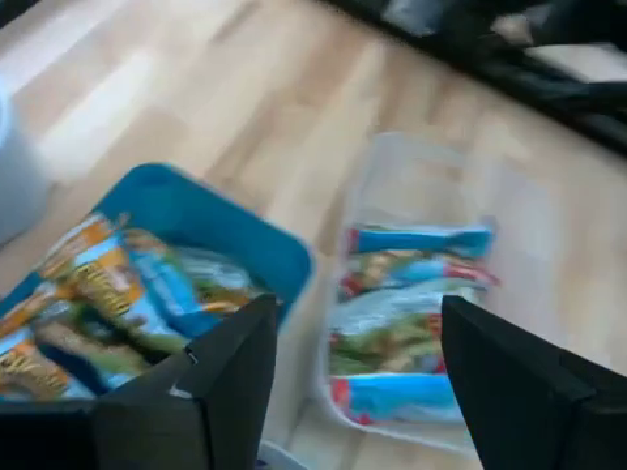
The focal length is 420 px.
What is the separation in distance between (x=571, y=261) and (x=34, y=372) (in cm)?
41.5

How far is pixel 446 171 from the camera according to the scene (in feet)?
1.300

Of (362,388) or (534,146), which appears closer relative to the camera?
(362,388)

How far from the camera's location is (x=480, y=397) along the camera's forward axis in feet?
0.269

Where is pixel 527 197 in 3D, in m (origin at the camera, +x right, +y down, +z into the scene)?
(0.207, -0.036, 0.405)

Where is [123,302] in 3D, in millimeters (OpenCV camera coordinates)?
(-100, 35, 223)

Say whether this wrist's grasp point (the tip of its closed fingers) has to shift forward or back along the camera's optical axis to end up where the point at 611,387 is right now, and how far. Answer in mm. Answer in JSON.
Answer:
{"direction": "back", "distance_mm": 49}

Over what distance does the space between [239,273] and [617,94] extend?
0.458 metres

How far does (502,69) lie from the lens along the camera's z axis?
0.457 metres

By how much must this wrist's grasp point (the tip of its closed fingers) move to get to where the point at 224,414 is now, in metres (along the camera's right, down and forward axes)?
(-0.025, 0.006, -0.047)

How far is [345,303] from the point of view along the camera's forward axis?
0.289m

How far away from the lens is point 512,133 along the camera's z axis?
1.443ft

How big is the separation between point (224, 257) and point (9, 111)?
0.147m

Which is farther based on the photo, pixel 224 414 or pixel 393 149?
pixel 393 149

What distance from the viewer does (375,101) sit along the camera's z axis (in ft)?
1.359

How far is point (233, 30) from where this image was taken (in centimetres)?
41.1

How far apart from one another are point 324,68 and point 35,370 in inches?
13.58

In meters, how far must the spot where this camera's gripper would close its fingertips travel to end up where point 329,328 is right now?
0.166

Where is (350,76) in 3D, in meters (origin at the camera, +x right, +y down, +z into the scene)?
(0.037, -0.158, 0.421)

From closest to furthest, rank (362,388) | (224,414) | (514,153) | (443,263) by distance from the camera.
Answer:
(224,414), (362,388), (443,263), (514,153)

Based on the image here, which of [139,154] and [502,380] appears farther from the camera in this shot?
[139,154]

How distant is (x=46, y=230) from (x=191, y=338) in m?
0.135

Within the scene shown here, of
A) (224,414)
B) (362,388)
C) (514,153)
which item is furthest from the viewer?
(514,153)

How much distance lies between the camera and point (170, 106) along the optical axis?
0.355 m

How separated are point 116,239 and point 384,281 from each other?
0.176m

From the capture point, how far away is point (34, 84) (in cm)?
33.5

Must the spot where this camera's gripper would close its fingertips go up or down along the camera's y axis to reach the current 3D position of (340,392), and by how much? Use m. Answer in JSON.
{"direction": "down", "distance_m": 0.067}
